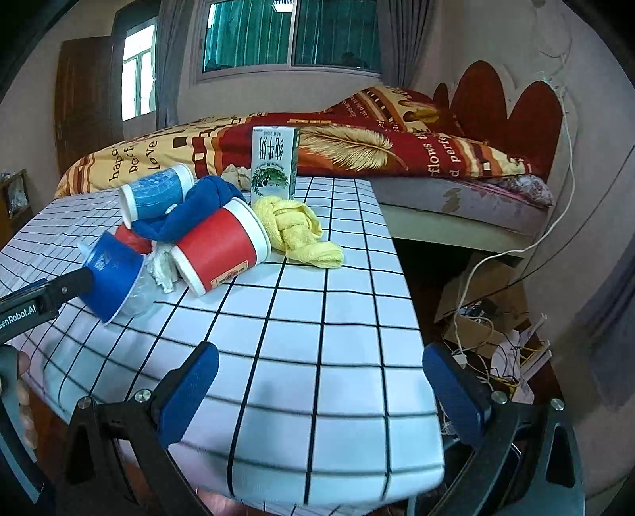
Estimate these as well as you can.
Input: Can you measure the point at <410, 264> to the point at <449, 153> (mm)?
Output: 584
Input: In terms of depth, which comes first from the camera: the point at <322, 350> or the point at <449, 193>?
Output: point at <322, 350>
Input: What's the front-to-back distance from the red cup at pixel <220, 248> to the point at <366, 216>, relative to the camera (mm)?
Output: 166
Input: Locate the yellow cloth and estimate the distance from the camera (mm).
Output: <298, 230>, 250 millimeters
